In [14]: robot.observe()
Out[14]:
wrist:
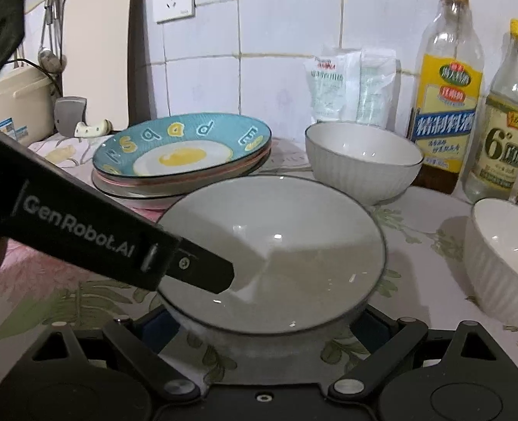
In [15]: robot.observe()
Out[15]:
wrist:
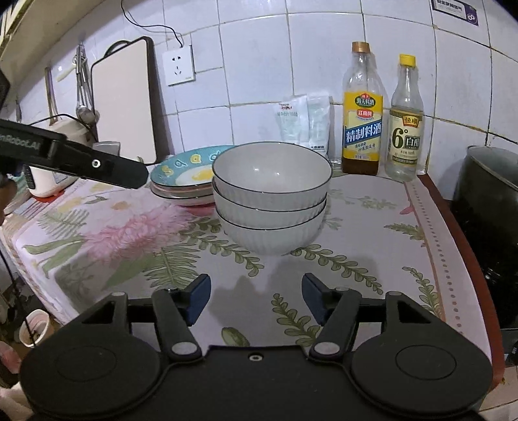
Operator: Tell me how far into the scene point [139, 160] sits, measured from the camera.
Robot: approximately 57.8 centimeters
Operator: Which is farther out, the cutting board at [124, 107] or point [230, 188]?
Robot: the cutting board at [124, 107]
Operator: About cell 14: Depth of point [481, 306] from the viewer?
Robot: approximately 15.3 centimeters
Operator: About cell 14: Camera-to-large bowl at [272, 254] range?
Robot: approximately 17.4 centimeters
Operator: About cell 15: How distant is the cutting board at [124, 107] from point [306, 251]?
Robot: approximately 60.2 centimeters
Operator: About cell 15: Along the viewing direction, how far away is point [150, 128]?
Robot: approximately 53.5 centimeters
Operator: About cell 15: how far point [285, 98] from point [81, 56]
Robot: approximately 69.5 centimeters
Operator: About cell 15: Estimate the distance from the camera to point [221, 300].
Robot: approximately 21.0 centimeters
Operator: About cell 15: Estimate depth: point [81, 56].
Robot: approximately 48.8 centimeters
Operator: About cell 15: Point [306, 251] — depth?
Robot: approximately 25.8 centimeters
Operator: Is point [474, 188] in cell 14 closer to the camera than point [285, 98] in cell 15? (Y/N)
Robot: Y
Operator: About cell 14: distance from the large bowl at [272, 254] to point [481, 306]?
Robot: approximately 15.9 centimeters
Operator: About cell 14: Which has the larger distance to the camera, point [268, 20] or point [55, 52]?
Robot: point [55, 52]
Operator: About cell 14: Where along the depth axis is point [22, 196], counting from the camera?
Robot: approximately 4.8 centimeters
